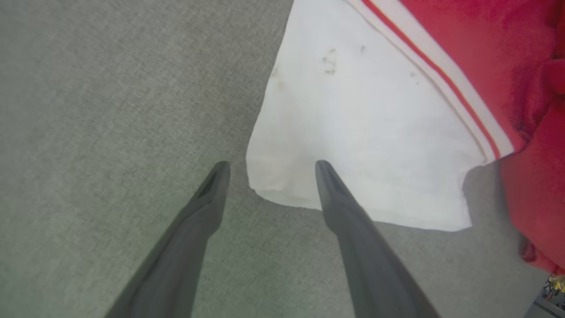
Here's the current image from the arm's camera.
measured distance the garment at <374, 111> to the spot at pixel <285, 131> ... 5.4 cm
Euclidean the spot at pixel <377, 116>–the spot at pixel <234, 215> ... 10.0 cm
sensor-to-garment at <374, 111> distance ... 12.6 cm
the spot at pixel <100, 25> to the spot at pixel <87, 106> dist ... 4.7 cm
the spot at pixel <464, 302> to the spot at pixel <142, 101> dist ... 24.9 cm
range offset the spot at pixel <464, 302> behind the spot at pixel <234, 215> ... 2.4 cm
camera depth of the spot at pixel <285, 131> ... 12.2 cm
